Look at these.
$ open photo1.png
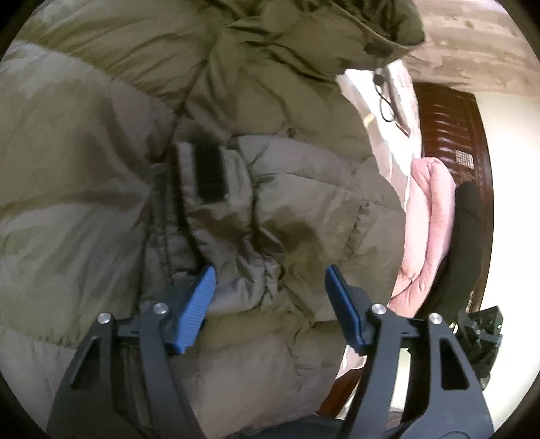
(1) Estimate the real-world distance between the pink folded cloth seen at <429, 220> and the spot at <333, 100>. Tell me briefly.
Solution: About 84.3 cm apart.
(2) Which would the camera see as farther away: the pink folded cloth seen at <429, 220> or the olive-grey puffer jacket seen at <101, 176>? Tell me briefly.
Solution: The pink folded cloth is deeper.
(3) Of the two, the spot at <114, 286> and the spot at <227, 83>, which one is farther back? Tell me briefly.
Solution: The farther one is the spot at <227, 83>.
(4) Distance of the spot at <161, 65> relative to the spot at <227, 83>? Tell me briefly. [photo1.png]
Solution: About 6.7 cm apart.
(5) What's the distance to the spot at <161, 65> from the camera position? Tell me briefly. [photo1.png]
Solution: Roughly 11.1 cm from the viewpoint.
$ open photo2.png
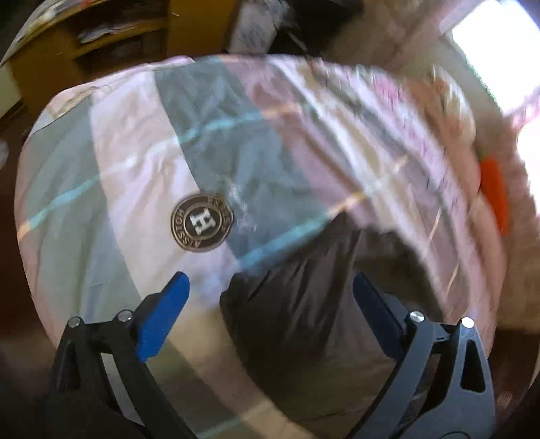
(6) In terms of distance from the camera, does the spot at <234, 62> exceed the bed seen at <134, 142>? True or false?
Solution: true
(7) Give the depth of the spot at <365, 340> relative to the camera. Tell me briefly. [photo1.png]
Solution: It's about 6.1 cm away.
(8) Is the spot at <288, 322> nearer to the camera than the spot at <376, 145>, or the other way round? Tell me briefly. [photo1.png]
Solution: The spot at <288, 322> sits closer.
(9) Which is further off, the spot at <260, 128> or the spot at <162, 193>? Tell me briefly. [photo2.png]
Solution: The spot at <260, 128> is farther.
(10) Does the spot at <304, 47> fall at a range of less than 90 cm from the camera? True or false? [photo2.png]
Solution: false
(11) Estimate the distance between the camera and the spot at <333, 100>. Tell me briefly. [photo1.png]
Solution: Estimated at 28.1 cm.
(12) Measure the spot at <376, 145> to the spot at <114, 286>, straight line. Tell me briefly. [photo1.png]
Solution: Just about 58.4 cm.
